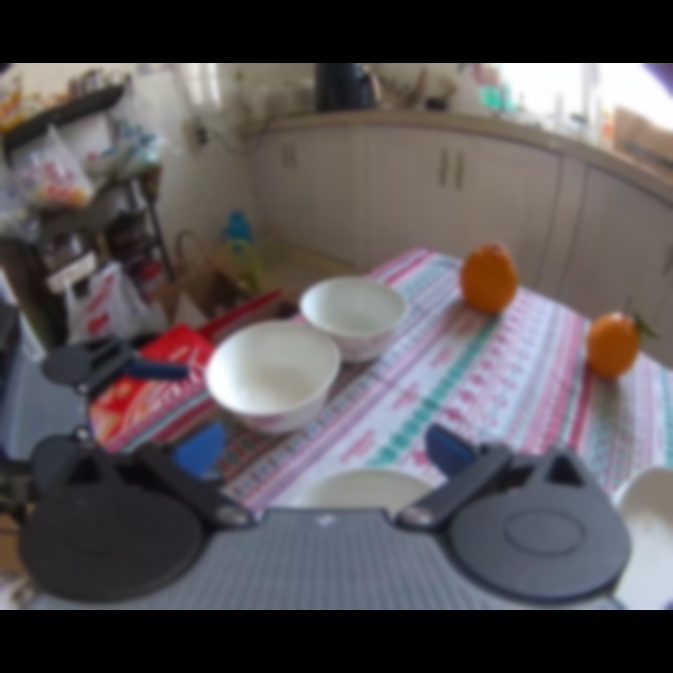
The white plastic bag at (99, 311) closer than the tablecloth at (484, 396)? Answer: No.
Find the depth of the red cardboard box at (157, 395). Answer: 0.495 m.
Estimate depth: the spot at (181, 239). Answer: 1.469 m.
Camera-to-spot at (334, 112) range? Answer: 1.017 m.
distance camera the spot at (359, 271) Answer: 1.481 m.
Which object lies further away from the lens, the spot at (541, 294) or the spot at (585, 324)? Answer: The spot at (541, 294).
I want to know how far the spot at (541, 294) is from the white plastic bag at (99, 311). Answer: 1.579 m.
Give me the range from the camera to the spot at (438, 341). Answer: 0.347 m.
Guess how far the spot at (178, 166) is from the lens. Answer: 1.305 m.
